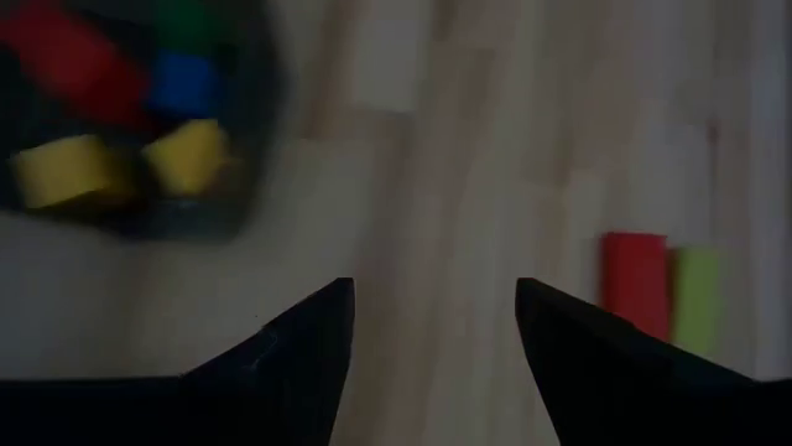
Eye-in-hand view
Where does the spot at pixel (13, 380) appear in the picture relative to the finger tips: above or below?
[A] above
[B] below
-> [B] below
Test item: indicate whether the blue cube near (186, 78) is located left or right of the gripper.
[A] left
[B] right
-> [A] left
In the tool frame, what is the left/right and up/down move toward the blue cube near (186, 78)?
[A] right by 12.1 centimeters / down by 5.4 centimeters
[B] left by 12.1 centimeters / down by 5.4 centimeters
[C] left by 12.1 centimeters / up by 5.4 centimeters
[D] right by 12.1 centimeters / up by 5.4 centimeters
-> [C] left by 12.1 centimeters / up by 5.4 centimeters
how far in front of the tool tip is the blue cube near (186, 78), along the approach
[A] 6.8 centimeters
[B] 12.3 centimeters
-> [B] 12.3 centimeters
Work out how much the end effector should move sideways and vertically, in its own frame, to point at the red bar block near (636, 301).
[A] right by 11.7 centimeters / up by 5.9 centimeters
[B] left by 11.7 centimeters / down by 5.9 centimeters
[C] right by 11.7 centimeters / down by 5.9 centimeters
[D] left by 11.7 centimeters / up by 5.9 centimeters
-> [C] right by 11.7 centimeters / down by 5.9 centimeters
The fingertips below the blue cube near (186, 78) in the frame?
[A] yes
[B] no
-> [A] yes
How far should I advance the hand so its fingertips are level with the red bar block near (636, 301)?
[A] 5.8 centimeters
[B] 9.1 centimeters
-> [B] 9.1 centimeters
